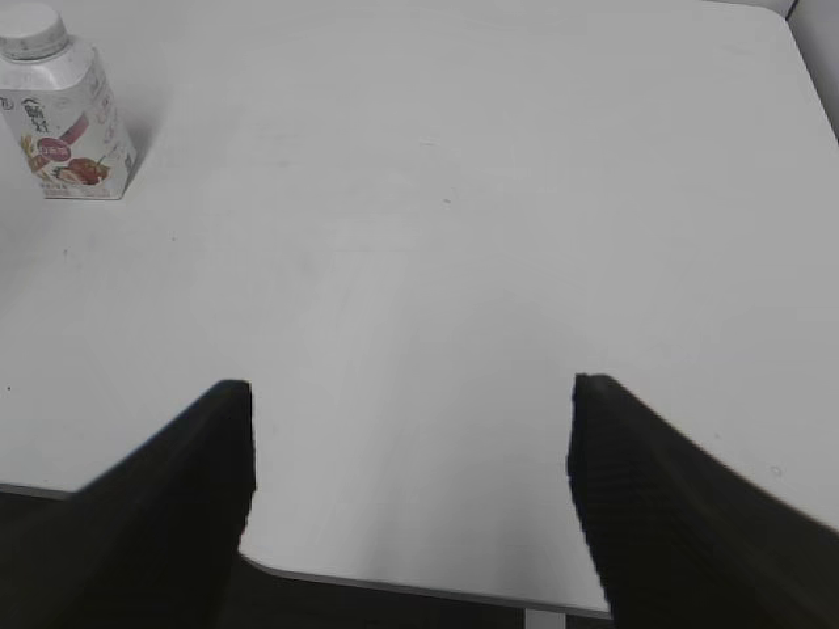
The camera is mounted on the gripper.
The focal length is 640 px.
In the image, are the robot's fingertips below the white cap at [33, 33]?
yes
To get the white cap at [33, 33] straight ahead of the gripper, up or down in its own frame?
up
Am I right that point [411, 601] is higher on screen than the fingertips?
no
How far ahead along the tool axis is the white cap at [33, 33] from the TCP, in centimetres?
31.1
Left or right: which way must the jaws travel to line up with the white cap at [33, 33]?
left
